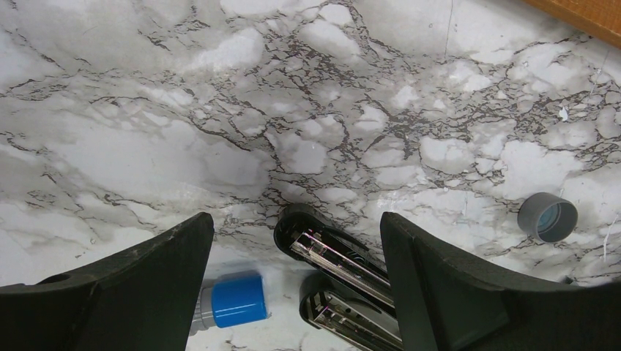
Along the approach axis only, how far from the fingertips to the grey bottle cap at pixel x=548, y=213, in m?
0.04 meters

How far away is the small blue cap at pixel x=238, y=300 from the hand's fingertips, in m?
0.08 meters

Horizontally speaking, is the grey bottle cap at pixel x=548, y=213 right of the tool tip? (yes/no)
yes

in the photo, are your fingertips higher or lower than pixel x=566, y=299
higher

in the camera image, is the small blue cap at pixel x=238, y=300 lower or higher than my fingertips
lower

